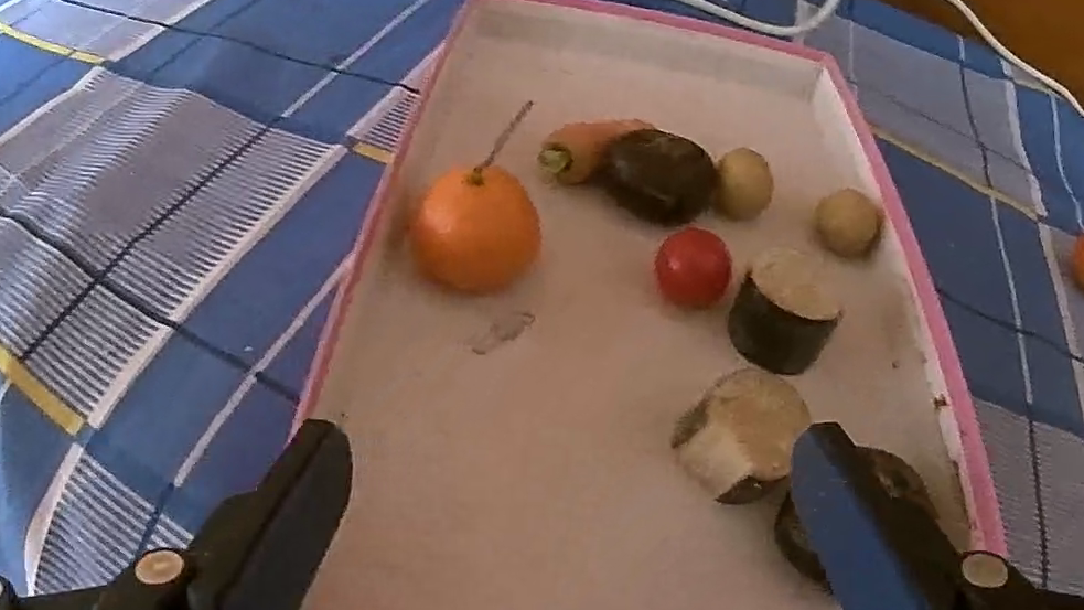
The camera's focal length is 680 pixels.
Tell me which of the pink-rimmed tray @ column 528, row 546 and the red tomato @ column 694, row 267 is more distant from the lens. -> the red tomato
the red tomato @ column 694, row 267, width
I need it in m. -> about 0.024 m
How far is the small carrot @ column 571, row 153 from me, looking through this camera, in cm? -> about 24.4 cm
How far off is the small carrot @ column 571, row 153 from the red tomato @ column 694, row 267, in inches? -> about 2.6 in
